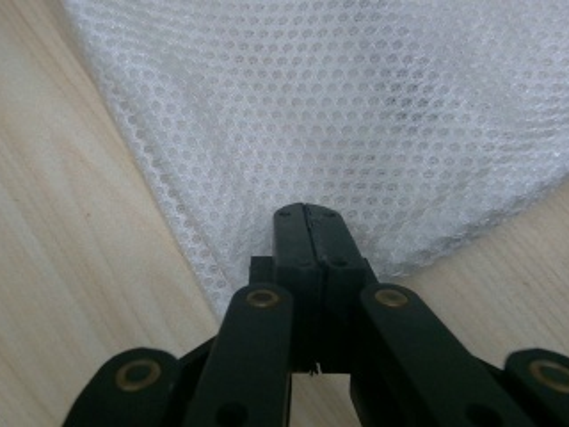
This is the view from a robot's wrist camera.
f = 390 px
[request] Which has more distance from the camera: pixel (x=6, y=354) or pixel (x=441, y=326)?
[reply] Pixel (x=6, y=354)
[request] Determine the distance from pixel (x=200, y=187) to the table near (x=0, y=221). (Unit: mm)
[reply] 68 millimetres
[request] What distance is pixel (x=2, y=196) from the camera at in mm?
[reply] 115 millimetres
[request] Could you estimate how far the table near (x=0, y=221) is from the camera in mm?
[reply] 114 millimetres
